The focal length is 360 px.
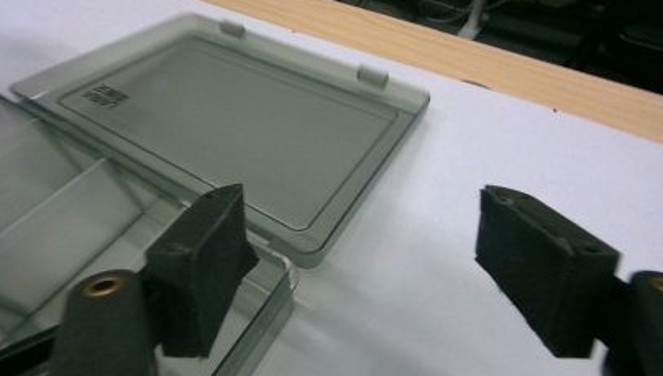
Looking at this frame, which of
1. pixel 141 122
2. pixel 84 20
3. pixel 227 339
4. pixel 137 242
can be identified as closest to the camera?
pixel 227 339

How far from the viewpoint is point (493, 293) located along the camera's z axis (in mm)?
158

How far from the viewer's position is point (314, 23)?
0.338 meters

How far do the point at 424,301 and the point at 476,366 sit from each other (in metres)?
0.031

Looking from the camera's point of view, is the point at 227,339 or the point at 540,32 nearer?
the point at 227,339

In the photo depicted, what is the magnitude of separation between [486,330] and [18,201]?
0.740ft

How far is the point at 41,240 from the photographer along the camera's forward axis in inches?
5.58

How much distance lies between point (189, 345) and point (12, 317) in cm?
12.9

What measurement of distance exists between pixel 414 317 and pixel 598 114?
22.8cm

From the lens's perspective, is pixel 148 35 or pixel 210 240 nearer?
pixel 210 240

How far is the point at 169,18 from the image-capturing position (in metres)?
0.303

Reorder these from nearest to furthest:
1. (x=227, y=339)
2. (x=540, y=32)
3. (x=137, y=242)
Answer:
(x=227, y=339)
(x=137, y=242)
(x=540, y=32)

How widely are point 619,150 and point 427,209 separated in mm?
125

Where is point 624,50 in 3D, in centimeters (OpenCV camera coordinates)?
(63.4, -29.8, 76.3)

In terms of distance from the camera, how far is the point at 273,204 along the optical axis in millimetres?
182

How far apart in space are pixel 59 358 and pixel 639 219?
0.765 ft

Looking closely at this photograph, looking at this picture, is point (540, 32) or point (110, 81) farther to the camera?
point (540, 32)

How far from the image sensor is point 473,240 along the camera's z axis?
173 millimetres

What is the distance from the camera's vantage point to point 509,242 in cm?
8.7

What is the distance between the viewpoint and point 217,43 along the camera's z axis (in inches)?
10.58

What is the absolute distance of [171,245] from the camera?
2.60 inches

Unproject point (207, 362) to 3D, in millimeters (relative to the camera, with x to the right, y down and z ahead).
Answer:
(-49, 68, 139)

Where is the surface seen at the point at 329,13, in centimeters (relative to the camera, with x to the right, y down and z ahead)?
(-0.2, -17.1, 34.9)
